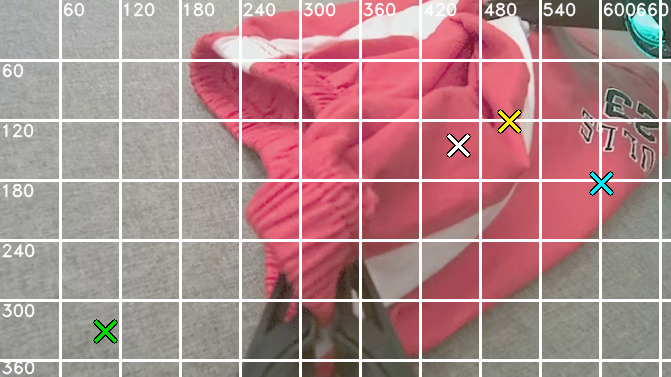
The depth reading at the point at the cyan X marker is 21 centimetres.
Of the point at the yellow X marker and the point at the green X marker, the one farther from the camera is the point at the yellow X marker.
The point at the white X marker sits 13 centimetres from the camera.
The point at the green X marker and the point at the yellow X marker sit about 14 centimetres from each other.
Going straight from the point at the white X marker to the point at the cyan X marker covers 12 centimetres.
